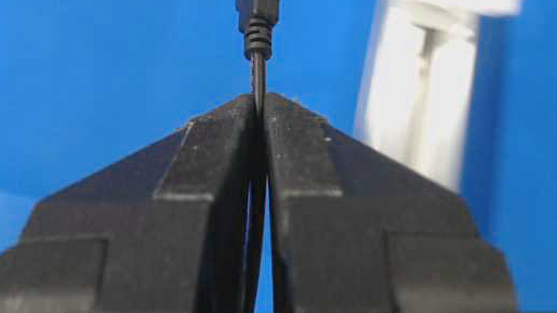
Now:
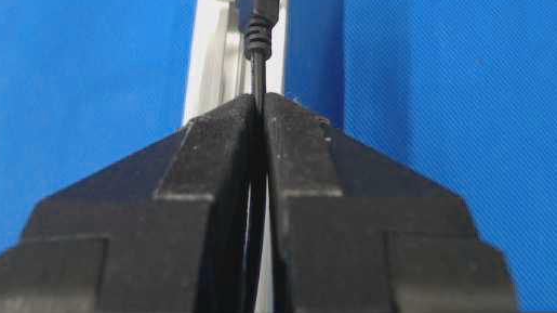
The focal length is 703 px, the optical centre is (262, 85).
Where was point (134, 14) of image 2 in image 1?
[317, 28]
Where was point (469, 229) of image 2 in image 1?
on the gripper
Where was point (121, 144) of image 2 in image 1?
hidden
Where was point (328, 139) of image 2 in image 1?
on the gripper
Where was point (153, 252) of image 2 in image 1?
on the gripper
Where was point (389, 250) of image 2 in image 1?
on the gripper
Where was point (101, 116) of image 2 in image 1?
hidden
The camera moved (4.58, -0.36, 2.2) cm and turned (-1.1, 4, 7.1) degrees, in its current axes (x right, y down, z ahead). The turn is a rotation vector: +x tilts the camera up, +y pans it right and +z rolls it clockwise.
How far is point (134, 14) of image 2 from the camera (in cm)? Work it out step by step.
Match in image 1: (317, 28)
Lens distortion: small
Without the rotation = (317, 28) rotated by (1.1, -4, -7.1) degrees = (260, 11)
Shift in x = 260 - 134 = 126 px
Pixels from centre = 260 - 262 = -2 px
Depth = (focal length * move right - pixels from centre * move ahead) / shift = (703 * 4.58 - (-2) * 2.2) / 126 = (3219.74 - (-4.4)) / 126 = 3224.14 / 126 = 25.6 cm
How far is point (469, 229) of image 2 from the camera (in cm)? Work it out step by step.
Match in image 1: it moves with the camera, so can't triangulate
Depth ≈ 7.7 cm
